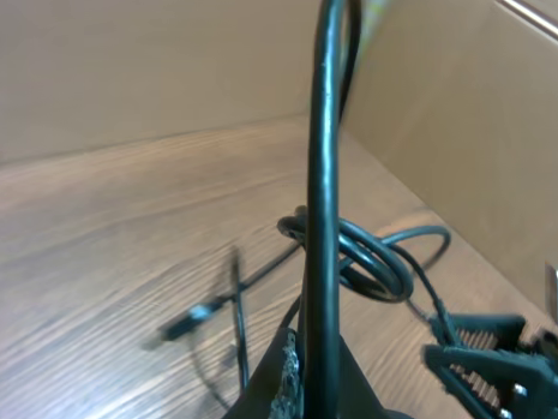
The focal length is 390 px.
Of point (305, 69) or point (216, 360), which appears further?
point (305, 69)

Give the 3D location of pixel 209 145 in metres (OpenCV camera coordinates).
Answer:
(-0.134, -0.125, 0.783)

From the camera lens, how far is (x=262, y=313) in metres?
0.560

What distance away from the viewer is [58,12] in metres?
0.499

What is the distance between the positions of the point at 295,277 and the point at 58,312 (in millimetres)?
321

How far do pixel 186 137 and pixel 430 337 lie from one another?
57.8cm

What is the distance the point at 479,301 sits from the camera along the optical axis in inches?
29.39

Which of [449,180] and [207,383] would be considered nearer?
[207,383]

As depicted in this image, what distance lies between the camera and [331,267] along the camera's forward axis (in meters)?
0.075

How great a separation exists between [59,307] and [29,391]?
9.5 cm

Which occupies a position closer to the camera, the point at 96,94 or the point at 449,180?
the point at 96,94

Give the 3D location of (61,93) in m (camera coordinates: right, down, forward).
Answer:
(-0.299, -0.161, 0.569)

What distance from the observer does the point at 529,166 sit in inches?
29.17

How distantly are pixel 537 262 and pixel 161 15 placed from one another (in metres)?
0.846

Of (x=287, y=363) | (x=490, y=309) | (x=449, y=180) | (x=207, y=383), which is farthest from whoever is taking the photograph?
(x=449, y=180)

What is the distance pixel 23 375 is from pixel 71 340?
2.02 inches

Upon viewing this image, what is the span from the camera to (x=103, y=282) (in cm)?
51.4

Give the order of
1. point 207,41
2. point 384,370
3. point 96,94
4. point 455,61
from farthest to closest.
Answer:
point 455,61, point 207,41, point 96,94, point 384,370

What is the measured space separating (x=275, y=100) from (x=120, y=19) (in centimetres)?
40.3

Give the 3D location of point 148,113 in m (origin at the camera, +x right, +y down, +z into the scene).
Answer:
(-0.221, -0.164, 0.691)

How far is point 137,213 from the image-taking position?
610 mm

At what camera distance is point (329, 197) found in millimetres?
77

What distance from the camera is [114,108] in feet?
2.102
